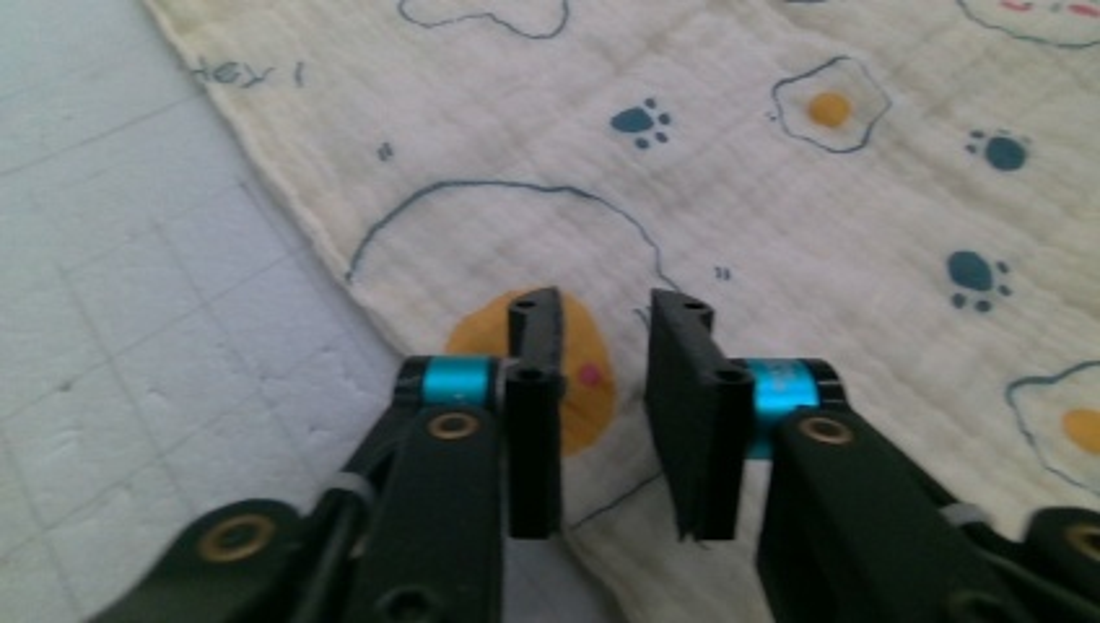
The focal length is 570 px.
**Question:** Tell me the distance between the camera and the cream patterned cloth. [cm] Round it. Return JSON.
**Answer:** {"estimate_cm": 14}

